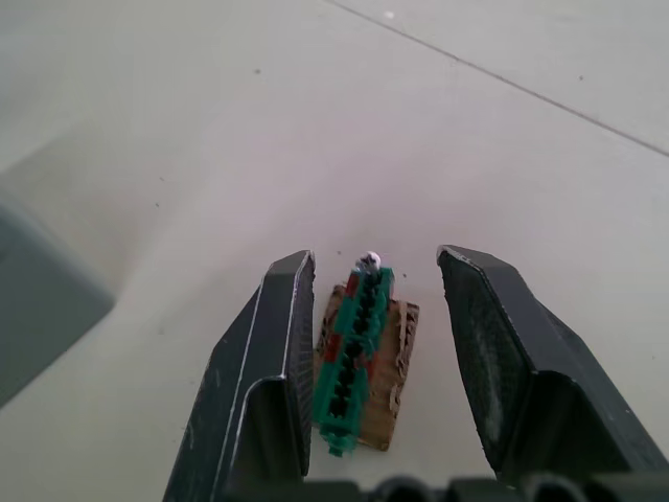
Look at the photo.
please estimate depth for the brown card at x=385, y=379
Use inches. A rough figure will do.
Approx. 4 inches

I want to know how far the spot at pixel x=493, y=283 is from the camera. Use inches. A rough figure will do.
Approx. 3 inches

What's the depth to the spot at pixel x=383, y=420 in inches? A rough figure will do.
Approx. 4 inches

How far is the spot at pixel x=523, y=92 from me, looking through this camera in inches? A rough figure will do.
Approx. 7 inches

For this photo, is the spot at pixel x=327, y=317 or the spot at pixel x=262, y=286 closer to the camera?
The spot at pixel x=262, y=286

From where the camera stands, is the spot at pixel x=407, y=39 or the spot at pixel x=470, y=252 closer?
The spot at pixel x=470, y=252

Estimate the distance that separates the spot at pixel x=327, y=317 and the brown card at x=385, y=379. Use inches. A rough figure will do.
Approx. 1 inch

